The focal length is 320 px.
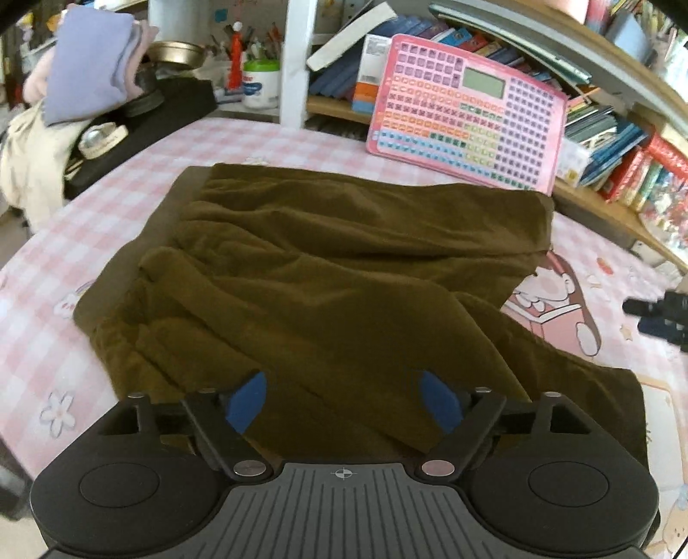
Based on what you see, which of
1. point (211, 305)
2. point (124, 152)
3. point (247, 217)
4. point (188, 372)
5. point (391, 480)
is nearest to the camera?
point (391, 480)

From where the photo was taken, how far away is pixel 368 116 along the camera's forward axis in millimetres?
471

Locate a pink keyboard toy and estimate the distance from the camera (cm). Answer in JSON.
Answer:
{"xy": [468, 112], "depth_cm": 40.7}

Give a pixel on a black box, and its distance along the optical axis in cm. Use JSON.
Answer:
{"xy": [142, 124], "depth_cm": 38.5}

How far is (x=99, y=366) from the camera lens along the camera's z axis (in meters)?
0.184

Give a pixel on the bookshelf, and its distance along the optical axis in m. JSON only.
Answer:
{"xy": [609, 207], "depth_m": 0.454}

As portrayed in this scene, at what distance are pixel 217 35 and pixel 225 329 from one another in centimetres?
79.4

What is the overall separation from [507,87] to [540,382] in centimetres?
44.3

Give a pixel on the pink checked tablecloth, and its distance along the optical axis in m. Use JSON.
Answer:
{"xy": [129, 194], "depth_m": 0.323}

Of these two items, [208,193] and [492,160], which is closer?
[208,193]

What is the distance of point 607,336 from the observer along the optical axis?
276 mm

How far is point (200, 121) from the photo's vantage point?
1.637ft

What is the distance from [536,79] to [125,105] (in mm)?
681

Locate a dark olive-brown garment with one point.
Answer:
(327,275)

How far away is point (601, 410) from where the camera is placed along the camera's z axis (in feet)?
0.609

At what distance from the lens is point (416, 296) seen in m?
0.197

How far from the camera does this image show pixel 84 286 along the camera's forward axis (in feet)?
0.742

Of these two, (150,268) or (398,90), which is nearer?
(150,268)

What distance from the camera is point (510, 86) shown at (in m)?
0.378

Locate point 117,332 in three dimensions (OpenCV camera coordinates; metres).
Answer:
(-0.154, 0.024, 0.177)

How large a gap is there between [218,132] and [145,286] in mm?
379

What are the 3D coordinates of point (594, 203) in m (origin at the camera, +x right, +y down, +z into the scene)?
(0.461, -0.173, 0.444)
